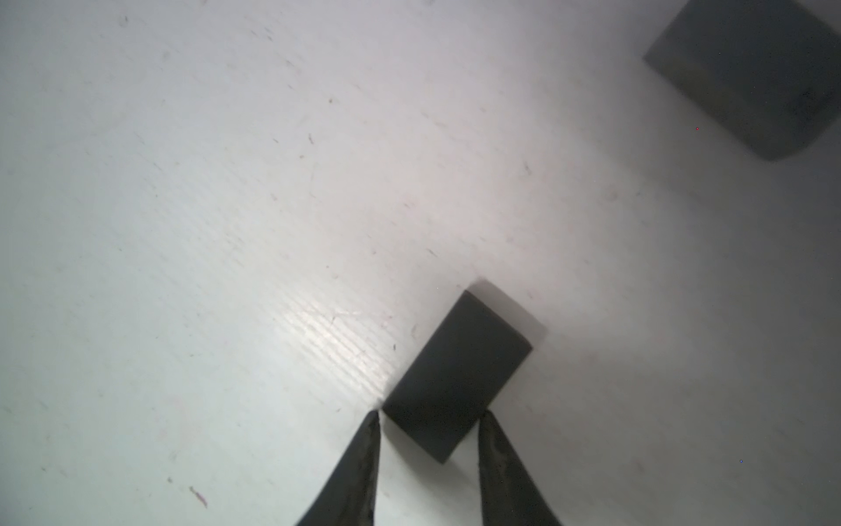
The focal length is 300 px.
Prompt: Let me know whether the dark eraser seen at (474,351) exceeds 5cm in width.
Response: No.

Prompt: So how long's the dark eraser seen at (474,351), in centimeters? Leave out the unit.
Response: 4.4

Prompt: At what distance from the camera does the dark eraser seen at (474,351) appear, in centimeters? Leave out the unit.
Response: 8.3

